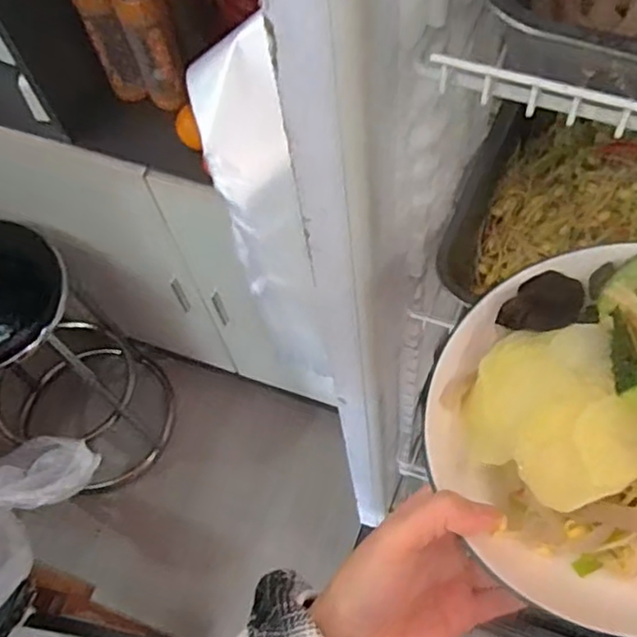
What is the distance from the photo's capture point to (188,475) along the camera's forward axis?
4.977 ft

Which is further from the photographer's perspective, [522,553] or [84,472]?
[84,472]

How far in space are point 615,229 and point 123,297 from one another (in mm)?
1244

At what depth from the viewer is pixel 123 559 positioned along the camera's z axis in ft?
4.561

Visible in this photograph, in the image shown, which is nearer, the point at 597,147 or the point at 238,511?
the point at 597,147

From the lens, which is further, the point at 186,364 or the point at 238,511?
the point at 186,364

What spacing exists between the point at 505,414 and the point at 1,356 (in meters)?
0.966

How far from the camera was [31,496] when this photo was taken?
0.608m

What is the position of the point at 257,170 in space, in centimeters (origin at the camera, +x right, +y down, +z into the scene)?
(-4.4, -10.8, 51.6)

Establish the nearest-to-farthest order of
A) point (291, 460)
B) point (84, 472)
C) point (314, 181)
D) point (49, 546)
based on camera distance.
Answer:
point (314, 181), point (84, 472), point (49, 546), point (291, 460)

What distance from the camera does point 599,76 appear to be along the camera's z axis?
0.996ft

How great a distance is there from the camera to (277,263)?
564 mm

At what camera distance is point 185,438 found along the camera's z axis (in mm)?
1572

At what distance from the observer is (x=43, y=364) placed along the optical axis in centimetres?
160.5

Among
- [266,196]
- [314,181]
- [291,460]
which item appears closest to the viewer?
[314,181]

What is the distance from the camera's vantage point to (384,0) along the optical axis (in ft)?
1.069

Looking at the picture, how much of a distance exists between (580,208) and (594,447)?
311mm

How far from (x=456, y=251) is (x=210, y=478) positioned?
3.722 feet

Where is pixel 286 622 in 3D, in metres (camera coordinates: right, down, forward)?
(-0.015, 0.143, 0.294)

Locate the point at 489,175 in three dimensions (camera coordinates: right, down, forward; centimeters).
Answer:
(14.3, -11.6, 55.4)

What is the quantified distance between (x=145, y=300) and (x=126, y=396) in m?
0.238

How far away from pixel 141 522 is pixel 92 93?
87.7cm

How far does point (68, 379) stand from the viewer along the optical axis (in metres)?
1.671
